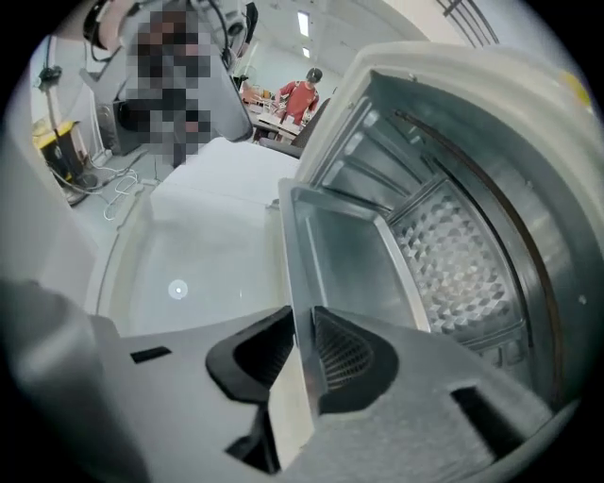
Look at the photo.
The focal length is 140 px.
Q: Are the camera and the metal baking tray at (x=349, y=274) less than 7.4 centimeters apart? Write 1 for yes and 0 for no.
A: 0
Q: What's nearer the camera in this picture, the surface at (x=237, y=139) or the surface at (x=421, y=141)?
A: The surface at (x=237, y=139).
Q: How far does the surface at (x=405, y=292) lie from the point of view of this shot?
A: 15.8 centimeters.
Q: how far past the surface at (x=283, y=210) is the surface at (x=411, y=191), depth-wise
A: 8.8 centimeters.
